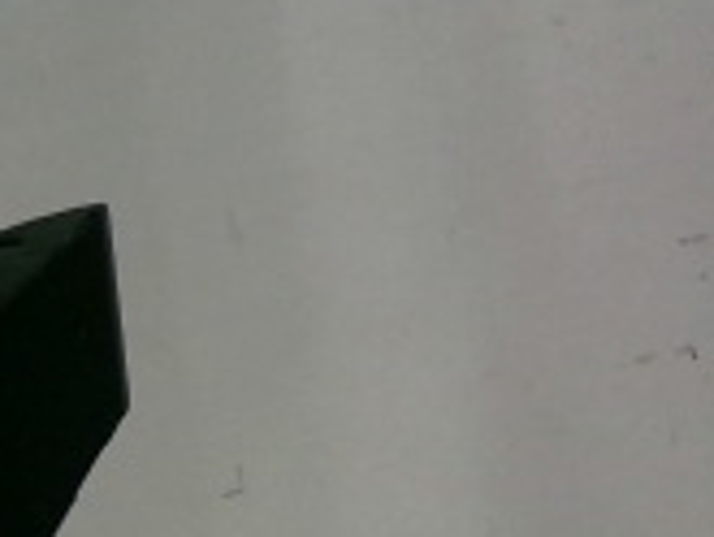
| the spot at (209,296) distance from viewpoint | 23.6 cm |
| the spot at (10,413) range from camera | 8.0 cm |
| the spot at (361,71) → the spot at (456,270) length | 5.4 cm |
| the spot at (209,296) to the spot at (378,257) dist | 4.3 cm |
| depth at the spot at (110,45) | 23.3 cm |
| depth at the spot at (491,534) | 23.5 cm |
